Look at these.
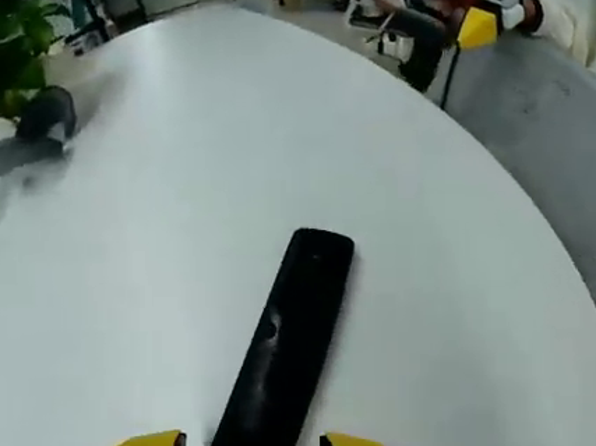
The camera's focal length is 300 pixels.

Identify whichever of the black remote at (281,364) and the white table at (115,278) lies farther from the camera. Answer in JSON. {"estimate": "white table"}
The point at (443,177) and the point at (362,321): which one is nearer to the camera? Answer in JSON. {"estimate": "point at (362,321)"}
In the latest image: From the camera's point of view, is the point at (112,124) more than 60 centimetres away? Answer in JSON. {"estimate": false}
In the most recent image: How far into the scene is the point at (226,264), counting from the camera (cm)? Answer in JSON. {"estimate_cm": 17.6}
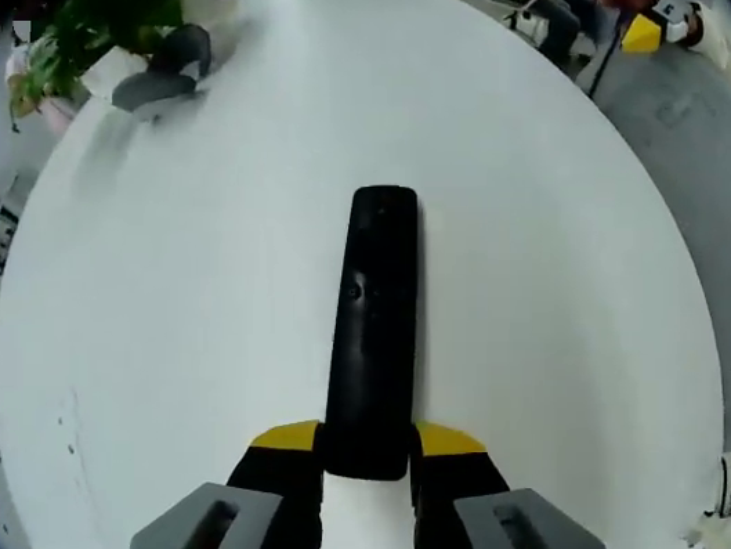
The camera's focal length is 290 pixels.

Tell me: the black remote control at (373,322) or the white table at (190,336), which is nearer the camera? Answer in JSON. {"estimate": "black remote control"}
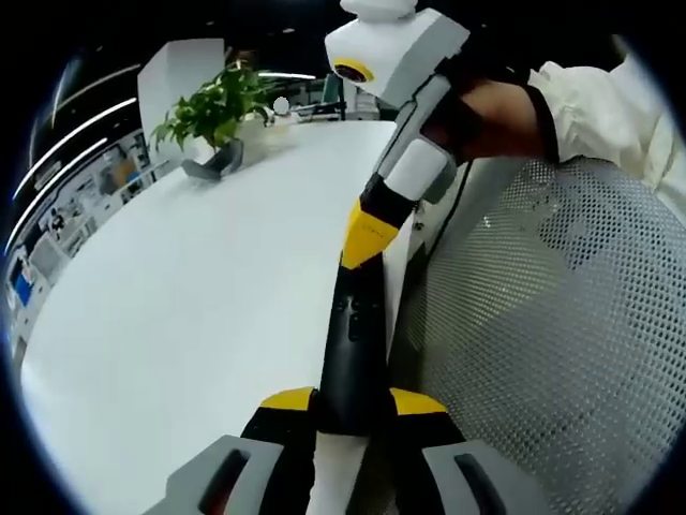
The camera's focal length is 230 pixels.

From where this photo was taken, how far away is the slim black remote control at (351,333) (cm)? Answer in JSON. {"estimate_cm": 13.1}
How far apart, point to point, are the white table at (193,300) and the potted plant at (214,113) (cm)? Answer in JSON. {"estimate_cm": 51.3}
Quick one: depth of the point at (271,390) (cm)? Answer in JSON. {"estimate_cm": 12.2}
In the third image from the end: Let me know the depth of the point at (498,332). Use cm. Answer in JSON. {"estimate_cm": 14.3}
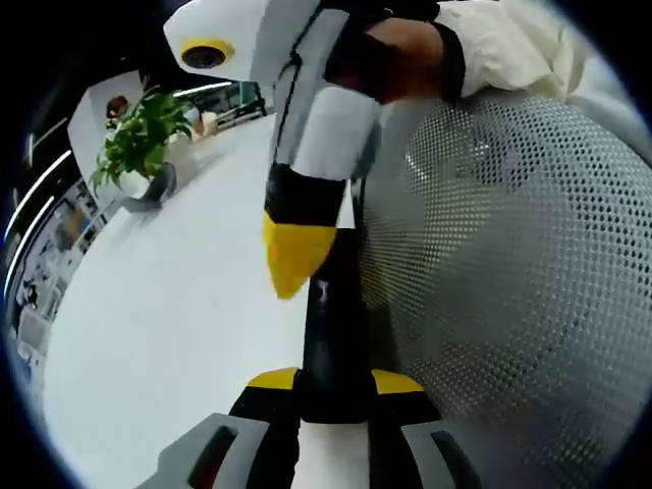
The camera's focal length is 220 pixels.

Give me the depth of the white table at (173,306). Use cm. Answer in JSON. {"estimate_cm": 17.2}
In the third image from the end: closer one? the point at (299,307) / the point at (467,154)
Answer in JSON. {"estimate": "point at (299,307)"}
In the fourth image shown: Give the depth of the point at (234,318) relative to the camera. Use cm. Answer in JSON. {"estimate_cm": 15.5}
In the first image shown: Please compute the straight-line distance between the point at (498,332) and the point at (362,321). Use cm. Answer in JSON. {"estimate_cm": 9.3}
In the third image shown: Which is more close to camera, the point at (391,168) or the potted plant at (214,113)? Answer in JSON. {"estimate": "point at (391,168)"}
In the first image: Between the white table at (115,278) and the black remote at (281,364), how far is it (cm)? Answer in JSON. {"estimate_cm": 13.3}
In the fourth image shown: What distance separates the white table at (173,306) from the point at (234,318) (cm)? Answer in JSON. {"estimate_cm": 8.8}
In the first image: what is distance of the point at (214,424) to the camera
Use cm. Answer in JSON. {"estimate_cm": 11.7}
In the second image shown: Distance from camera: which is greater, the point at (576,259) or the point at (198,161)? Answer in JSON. {"estimate": "point at (198,161)"}
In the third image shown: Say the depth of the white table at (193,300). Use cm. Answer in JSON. {"estimate_cm": 17.5}
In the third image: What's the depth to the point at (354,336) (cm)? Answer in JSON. {"estimate_cm": 12.9}
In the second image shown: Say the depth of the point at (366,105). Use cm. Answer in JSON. {"estimate_cm": 21.8}
